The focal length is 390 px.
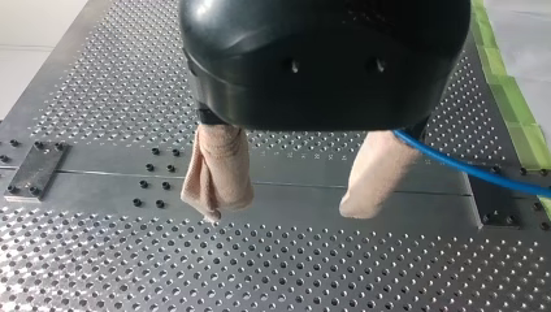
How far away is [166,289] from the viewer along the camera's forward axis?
45.1cm

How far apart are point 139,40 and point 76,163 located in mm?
304

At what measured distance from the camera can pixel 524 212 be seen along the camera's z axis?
52.0cm

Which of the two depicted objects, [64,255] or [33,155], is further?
[33,155]

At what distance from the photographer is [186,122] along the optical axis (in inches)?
24.41

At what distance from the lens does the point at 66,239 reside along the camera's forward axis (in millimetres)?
490

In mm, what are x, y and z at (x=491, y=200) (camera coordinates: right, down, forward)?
(282, 43, 527)

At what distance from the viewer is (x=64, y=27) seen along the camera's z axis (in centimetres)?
172.0

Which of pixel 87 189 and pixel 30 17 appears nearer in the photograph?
pixel 87 189

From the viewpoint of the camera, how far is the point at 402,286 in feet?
1.50

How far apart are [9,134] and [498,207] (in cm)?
70.8

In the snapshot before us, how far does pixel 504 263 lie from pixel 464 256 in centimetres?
4.7

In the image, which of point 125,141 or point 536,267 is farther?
point 125,141

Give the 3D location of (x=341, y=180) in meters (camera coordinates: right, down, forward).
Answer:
(0.086, 0.017, 0.553)

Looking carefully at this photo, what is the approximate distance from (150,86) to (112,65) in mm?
96

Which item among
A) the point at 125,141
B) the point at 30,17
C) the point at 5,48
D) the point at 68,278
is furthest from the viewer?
the point at 5,48

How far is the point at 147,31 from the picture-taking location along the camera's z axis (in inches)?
30.54

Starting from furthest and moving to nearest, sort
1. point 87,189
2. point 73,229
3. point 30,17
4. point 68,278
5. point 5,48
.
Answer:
point 5,48 > point 30,17 > point 87,189 > point 73,229 > point 68,278

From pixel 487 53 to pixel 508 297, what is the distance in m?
0.48

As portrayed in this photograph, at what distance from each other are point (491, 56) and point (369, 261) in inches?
19.68

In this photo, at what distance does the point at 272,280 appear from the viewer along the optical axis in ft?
1.50

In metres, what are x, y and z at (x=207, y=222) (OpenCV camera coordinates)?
(-0.093, 0.070, 0.506)

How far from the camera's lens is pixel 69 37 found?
2.497 feet
